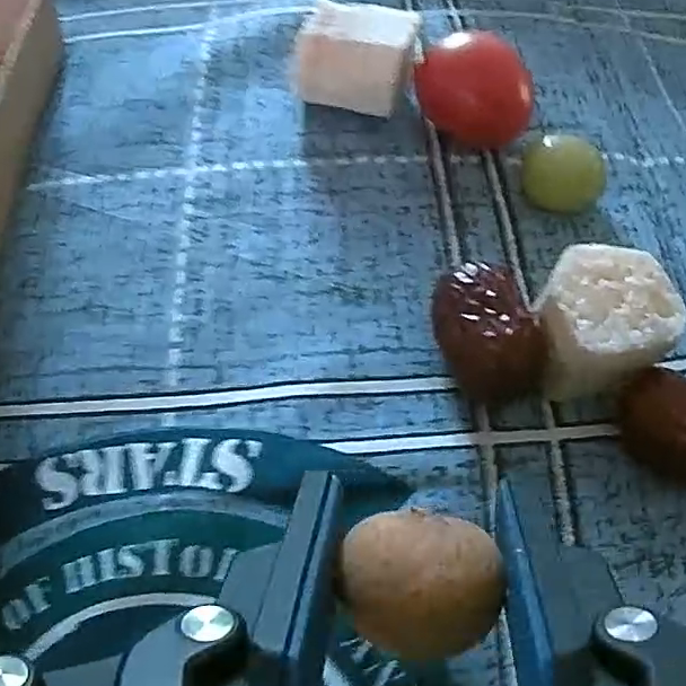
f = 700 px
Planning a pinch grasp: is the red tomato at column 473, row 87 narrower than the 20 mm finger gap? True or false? false
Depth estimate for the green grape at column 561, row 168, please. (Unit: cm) Close to 17.6 cm.
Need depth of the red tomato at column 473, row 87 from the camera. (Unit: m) It's about 0.177 m away.
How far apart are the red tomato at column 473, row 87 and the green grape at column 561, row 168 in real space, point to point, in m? Close to 0.032 m.
